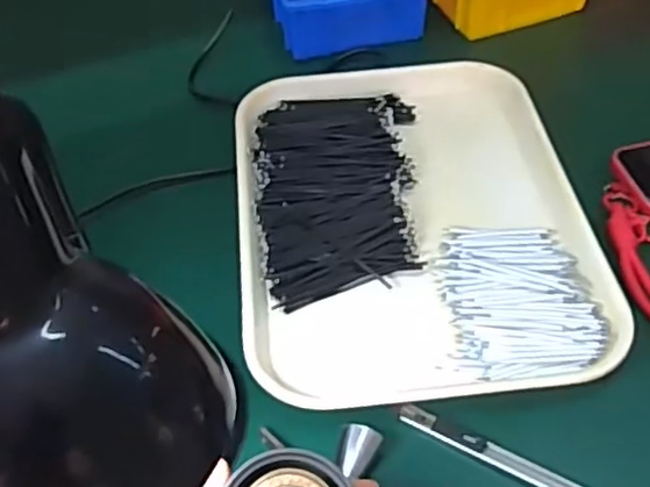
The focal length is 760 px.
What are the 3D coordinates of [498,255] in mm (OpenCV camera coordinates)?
(112, 7, 493)

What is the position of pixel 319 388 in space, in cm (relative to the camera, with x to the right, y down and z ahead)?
(-0.4, 8.6, 44.7)

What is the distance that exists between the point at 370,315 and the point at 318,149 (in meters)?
0.143

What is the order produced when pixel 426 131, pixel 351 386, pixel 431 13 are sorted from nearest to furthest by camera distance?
pixel 351 386 < pixel 426 131 < pixel 431 13

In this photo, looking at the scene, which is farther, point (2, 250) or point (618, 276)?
point (618, 276)

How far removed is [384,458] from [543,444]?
0.285ft

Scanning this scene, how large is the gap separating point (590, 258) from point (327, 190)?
7.02 inches

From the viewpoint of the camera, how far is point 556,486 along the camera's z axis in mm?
403

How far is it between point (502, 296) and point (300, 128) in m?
0.206

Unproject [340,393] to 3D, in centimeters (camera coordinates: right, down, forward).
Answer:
(0.9, 8.8, 44.4)

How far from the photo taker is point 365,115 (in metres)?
0.579

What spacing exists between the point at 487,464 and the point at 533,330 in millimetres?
85

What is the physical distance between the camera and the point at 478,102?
23.77 inches

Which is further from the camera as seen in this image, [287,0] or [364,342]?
[287,0]

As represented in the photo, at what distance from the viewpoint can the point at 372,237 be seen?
0.496 m

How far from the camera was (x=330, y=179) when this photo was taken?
0.536 metres

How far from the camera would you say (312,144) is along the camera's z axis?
0.561 meters

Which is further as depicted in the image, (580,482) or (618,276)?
(618,276)

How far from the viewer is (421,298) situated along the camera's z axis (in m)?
0.481

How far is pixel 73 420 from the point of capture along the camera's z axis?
20.5cm

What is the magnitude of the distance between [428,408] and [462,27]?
0.382 m

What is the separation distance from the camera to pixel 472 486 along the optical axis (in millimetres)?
408

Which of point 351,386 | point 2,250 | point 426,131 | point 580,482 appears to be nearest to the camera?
point 2,250
